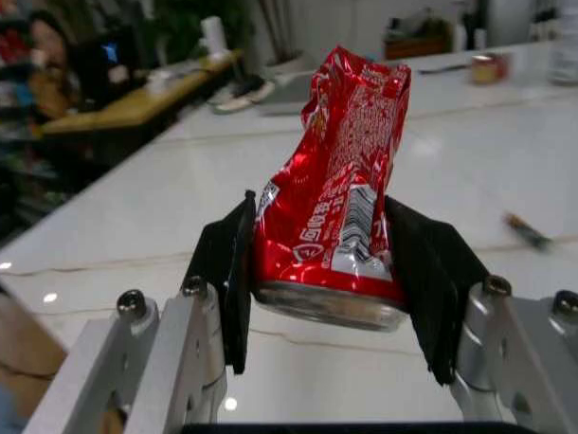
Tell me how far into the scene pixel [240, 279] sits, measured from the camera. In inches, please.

3.9 in

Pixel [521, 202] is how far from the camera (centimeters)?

32.7 cm

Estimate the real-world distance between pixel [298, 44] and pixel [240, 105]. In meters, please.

2.017 m

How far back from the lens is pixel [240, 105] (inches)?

33.2 in

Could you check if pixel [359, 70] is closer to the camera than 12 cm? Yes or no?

no

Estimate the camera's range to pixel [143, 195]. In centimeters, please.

60.8 cm

